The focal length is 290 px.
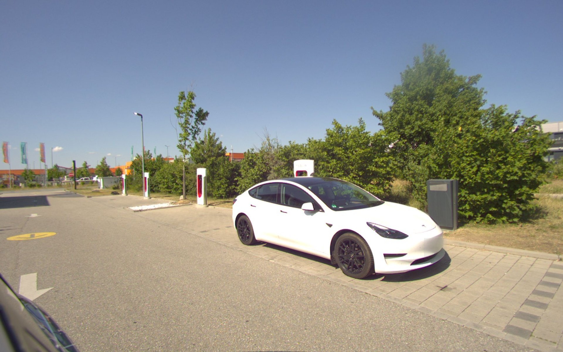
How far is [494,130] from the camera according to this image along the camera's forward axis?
6438mm

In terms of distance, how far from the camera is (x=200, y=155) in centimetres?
2686

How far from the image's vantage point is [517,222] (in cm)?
675

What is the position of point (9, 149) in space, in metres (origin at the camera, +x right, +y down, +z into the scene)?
(-56.27, -5.16, 61.61)

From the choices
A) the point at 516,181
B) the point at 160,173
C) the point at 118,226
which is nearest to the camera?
the point at 516,181

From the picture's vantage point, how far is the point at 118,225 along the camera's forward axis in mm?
9615

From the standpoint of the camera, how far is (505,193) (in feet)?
21.6

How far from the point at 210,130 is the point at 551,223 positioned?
1009 inches

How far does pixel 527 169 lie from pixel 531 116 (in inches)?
69.8

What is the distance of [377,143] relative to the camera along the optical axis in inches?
383

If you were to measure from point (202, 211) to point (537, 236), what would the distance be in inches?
432

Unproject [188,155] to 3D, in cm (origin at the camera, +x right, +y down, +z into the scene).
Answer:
(-504, -110, 1656)

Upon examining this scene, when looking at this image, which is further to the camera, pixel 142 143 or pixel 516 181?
pixel 142 143

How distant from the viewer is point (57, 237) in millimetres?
7702

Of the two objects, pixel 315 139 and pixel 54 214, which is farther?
pixel 54 214

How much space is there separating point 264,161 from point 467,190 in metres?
9.20

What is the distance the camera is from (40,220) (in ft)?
36.4

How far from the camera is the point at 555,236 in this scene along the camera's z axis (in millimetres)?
5464

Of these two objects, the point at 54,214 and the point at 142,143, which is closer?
the point at 54,214

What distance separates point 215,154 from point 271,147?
14661mm

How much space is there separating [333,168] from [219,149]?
64.0ft

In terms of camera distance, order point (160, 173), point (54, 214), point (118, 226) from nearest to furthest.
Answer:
point (118, 226), point (54, 214), point (160, 173)

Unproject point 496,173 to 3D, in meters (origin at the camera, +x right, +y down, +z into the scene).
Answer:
(5.01, -0.03, 6.68)
